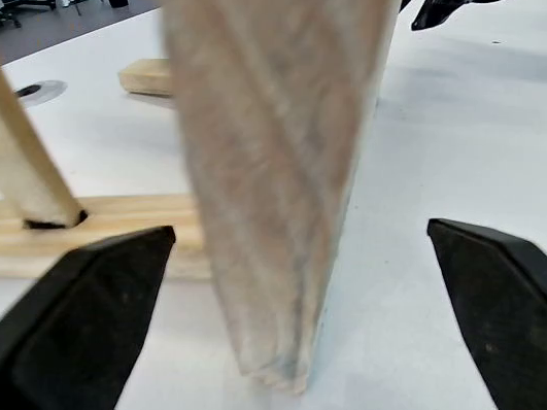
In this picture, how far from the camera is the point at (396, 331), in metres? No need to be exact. roughly 0.13 meters
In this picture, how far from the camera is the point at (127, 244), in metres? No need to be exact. roughly 0.08 meters
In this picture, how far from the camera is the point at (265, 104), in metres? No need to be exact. roughly 0.07 meters
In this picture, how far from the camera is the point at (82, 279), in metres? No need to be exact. roughly 0.06 meters
